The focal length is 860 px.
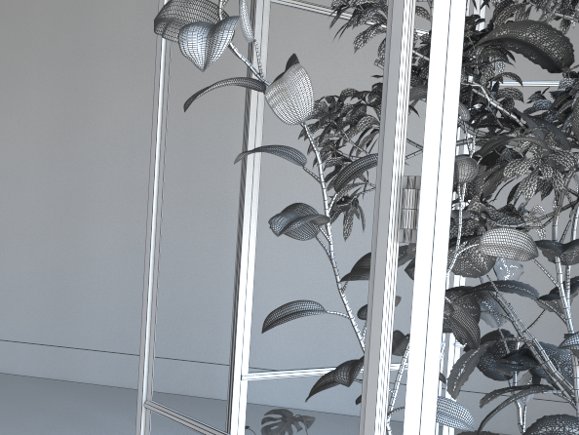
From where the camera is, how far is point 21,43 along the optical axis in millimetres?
8003

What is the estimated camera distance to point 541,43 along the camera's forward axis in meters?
2.33

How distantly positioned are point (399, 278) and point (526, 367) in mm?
4886

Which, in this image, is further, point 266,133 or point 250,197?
point 266,133

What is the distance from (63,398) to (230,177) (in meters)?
2.37

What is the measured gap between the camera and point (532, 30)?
2.30 metres

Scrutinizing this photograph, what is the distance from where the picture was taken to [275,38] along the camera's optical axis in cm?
749

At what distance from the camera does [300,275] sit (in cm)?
741

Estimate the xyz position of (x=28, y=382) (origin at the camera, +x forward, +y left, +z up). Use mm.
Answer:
(7651, 2367, -1500)

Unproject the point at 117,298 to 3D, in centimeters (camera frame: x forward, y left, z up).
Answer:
(777, 157, -74)

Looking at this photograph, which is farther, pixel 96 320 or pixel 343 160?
pixel 96 320

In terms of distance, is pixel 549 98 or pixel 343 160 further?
pixel 549 98

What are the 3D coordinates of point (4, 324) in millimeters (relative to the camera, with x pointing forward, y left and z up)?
(8011, 2707, -1012)

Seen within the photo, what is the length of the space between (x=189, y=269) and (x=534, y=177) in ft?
18.7

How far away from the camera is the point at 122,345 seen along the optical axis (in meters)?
7.75

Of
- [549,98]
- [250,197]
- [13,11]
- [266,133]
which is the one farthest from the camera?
[13,11]

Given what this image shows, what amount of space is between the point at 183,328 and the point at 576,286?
555cm

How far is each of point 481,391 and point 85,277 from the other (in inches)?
142

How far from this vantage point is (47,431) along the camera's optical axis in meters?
6.04

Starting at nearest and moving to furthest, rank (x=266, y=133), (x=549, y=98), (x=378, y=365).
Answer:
(x=378, y=365) → (x=549, y=98) → (x=266, y=133)

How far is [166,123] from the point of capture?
204cm

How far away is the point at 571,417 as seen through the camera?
6.91 ft

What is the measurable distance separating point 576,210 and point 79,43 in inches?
250
